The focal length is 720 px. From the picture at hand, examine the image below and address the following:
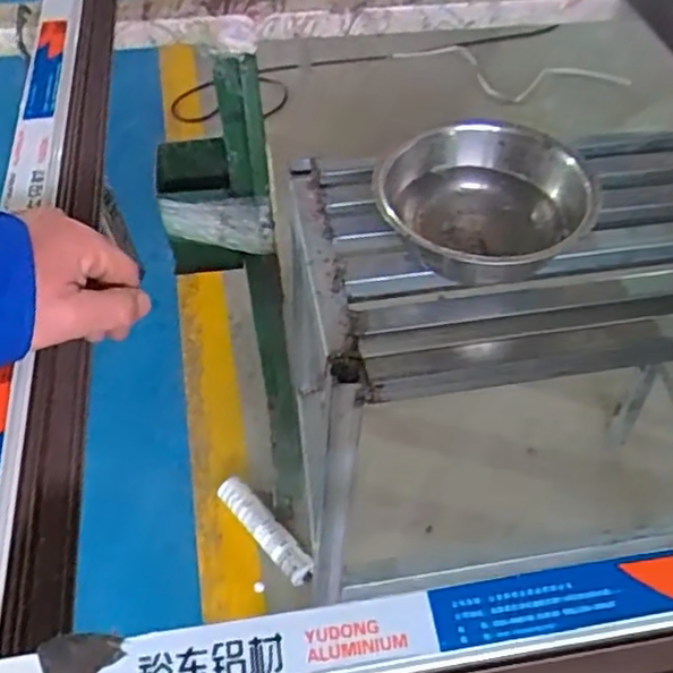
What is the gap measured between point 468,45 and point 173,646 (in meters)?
2.331

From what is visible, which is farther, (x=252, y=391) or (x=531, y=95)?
(x=531, y=95)

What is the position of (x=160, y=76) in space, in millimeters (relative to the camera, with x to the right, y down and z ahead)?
(-523, -771, 2136)

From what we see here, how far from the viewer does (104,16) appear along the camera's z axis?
0.817 metres

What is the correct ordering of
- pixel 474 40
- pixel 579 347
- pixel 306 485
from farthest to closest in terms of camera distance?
pixel 474 40 → pixel 306 485 → pixel 579 347

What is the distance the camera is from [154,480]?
138.3cm

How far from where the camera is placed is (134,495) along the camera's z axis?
1386 mm

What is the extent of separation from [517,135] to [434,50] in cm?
174.3

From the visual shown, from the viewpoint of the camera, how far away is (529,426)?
1.386m

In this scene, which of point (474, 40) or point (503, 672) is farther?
point (474, 40)

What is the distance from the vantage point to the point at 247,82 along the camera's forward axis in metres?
0.860

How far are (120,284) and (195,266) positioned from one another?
25.29 inches

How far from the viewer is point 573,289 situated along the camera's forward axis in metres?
0.679

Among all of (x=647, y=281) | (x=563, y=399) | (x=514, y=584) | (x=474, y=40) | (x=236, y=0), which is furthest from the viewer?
(x=474, y=40)

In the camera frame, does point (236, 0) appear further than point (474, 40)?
No

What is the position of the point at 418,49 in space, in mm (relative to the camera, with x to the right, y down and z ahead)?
(264, -924, 2316)

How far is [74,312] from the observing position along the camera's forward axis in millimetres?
405

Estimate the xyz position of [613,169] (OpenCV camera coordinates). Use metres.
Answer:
(0.318, -0.192, 0.827)

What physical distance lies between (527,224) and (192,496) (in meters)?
0.875

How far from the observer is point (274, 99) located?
2141 millimetres

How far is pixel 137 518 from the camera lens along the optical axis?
1367 millimetres

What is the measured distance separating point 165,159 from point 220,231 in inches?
6.39

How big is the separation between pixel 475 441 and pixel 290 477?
1.271ft
